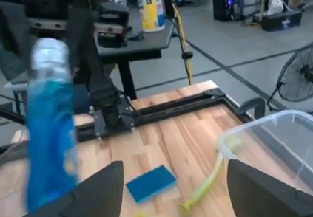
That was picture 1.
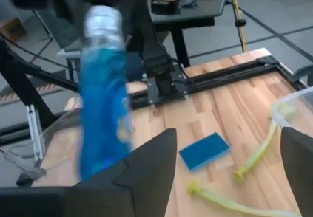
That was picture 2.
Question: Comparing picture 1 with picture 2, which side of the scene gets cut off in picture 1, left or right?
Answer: Left

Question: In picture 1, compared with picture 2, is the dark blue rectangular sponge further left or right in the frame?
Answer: Left

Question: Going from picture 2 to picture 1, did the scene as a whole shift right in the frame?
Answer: No

